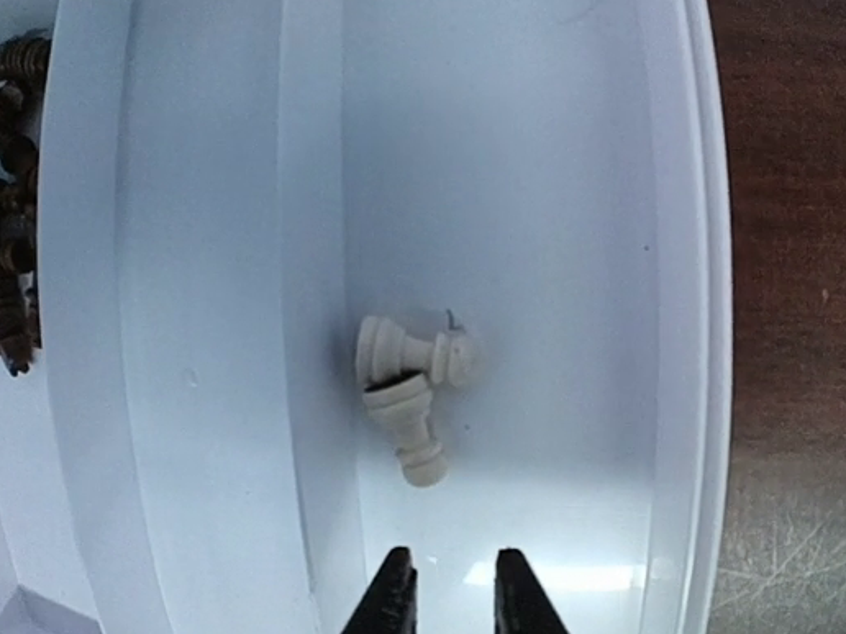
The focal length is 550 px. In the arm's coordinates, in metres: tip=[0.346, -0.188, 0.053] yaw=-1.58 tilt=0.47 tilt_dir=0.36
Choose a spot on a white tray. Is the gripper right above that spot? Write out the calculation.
White tray: pixel (343, 99)
Where the gripper would land: (485, 497)
Error right in the picture ≈ -0.038 m
Error up in the picture ≈ 0.103 m
Picture right, in the arm's axes = (cos(yaw), sin(yaw)) = (cos(-1.58), sin(-1.58)) = (-0.009, -1.000)
Picture up, in the arm's axes = (-sin(yaw), cos(yaw)) = (1.000, -0.009)
Move = error right · picture right + error up · picture up = -0.038 · (-0.009, -1.000) + 0.103 · (1.000, -0.009) = (0.103, 0.037) m
New position = tip + move = (0.346, -0.188) + (0.103, 0.037) = (0.449, -0.151) m
Length of the move = √(0.103² + 0.037²) = 0.109 m
Lined up (within 0.02 m)? 0.109 ≥ 0.02, so no
